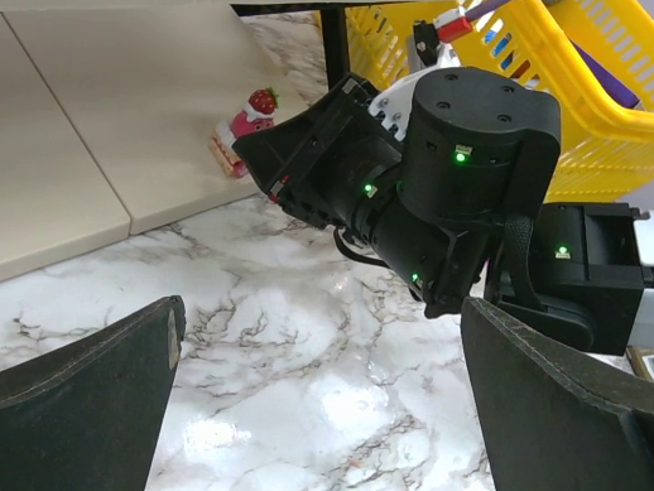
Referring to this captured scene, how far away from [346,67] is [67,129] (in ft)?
0.874

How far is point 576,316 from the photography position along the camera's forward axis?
0.798 feet

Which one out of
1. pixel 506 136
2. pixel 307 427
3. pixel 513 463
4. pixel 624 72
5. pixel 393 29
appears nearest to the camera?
pixel 513 463

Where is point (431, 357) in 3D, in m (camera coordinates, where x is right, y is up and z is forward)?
(0.098, -0.105, 0.461)

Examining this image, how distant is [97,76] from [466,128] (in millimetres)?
342

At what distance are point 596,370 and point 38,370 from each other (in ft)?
0.336

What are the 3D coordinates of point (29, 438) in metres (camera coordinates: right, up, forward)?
(-0.047, -0.031, 0.079)

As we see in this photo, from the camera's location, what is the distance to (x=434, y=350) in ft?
1.535

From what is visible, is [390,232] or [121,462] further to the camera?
[390,232]

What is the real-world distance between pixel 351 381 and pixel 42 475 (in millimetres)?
343

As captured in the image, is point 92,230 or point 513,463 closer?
point 513,463

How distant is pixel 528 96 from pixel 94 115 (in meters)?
0.330

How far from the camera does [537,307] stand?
9.62 inches

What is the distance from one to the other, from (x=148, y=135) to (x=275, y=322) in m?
0.187

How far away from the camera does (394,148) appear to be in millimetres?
324

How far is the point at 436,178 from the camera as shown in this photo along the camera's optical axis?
0.754 feet

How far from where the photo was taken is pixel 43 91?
0.388 meters

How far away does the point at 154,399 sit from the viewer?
0.129 m

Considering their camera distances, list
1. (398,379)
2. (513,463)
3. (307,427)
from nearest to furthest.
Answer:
(513,463), (307,427), (398,379)

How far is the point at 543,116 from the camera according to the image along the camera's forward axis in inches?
8.47

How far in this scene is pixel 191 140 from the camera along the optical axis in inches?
16.90

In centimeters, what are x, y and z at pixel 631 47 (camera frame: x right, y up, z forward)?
(36.8, 23.9, 58.0)

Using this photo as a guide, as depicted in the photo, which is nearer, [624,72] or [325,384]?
[325,384]
